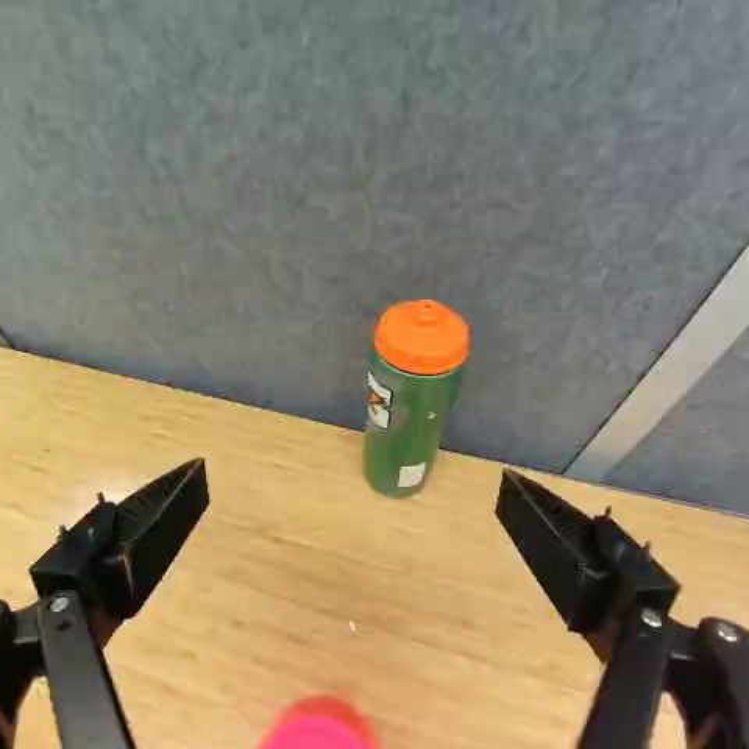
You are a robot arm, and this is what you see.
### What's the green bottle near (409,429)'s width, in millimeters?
around 67 mm

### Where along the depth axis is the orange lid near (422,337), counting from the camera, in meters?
around 0.263 m

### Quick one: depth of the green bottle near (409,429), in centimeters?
around 31.1 cm

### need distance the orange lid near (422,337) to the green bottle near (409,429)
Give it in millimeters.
around 85 mm

